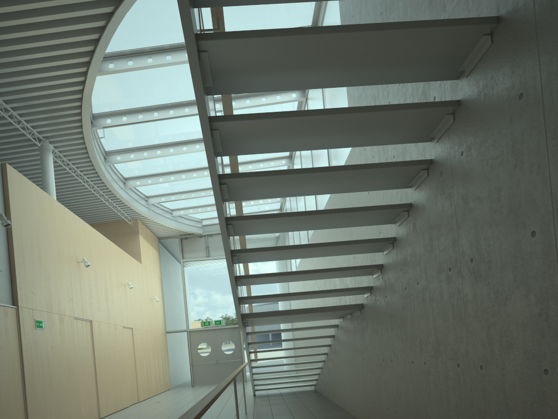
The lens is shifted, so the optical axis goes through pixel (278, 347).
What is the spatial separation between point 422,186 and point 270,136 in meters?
1.26

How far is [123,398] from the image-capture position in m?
11.3

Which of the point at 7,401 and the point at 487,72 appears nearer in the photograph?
the point at 487,72

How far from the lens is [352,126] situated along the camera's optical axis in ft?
9.66

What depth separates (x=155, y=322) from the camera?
15588 millimetres

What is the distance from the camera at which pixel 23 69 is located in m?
6.38

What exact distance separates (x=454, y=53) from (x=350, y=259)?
3.75m

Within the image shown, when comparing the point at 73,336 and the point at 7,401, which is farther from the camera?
the point at 73,336

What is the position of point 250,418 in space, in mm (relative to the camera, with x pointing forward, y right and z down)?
(7679, -465, 1168)

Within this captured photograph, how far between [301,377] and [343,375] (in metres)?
7.91

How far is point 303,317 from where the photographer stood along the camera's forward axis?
6.29 meters

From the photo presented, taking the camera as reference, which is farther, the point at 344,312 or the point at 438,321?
the point at 344,312

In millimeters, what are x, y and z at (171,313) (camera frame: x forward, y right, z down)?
(17350, -4033, -1283)

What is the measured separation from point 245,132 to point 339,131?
61 cm

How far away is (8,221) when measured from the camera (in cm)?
615

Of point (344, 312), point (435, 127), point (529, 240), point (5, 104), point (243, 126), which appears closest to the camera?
point (529, 240)

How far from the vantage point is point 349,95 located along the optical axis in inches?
217

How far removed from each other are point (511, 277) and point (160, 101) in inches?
328

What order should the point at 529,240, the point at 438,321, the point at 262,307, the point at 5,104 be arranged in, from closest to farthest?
the point at 529,240, the point at 438,321, the point at 5,104, the point at 262,307

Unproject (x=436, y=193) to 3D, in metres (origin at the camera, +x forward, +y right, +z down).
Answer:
(3.25, 1.11, -1.08)

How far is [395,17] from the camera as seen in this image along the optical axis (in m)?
3.76

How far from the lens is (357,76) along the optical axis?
2663 millimetres

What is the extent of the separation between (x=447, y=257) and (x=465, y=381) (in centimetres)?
85
